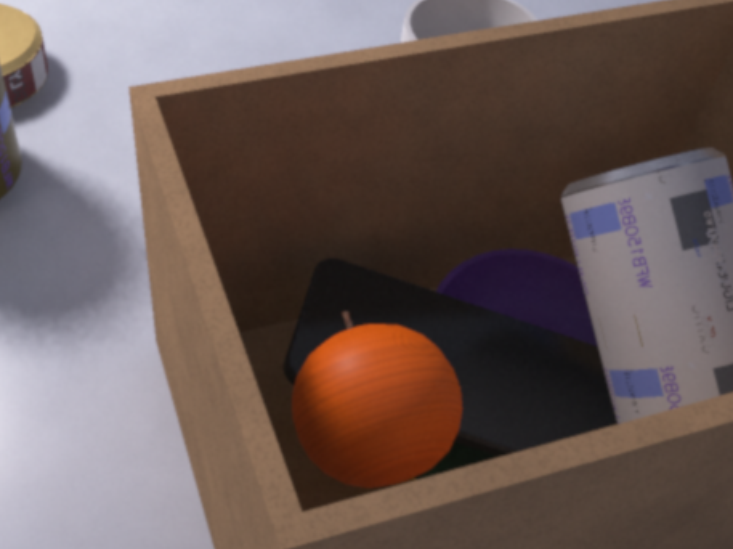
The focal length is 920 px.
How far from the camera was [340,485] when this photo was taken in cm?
43.9

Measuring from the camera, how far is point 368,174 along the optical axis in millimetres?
433

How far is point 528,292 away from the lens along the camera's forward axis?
0.478 m

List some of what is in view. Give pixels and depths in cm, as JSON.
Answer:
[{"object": "can", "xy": [669, 283], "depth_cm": 36.8}]

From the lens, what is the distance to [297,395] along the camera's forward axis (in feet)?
1.140

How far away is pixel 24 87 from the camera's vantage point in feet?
1.920

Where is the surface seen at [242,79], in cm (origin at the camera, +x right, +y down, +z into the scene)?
(-5.0, -7.8, 36.5)

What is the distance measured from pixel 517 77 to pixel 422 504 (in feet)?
0.763

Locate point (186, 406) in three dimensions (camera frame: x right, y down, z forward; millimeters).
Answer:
(-79, 58, 398)

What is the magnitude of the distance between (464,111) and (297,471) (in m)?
0.187

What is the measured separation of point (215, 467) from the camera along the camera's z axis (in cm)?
34.2

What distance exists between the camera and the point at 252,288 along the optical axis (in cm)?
46.6

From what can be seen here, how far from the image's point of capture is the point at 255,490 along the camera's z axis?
260 mm

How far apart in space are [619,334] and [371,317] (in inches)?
4.22
